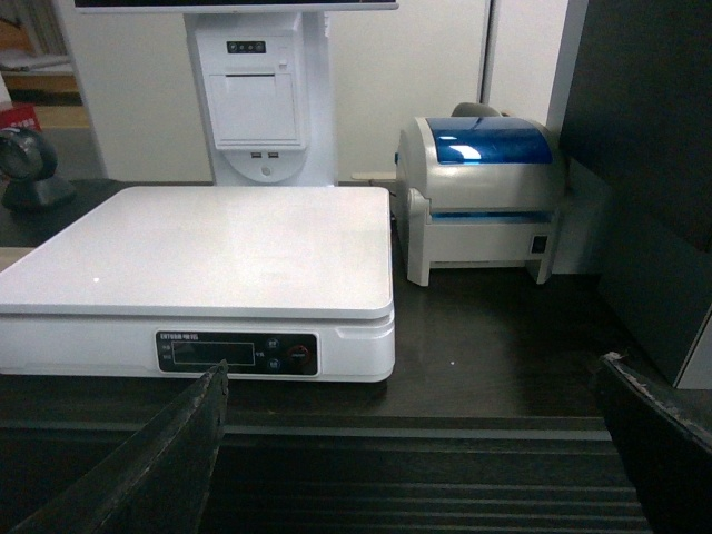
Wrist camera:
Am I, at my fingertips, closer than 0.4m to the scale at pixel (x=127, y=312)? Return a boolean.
True
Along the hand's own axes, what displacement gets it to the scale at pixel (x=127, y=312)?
Left 0.202m, then down 0.133m, then forward 0.214m
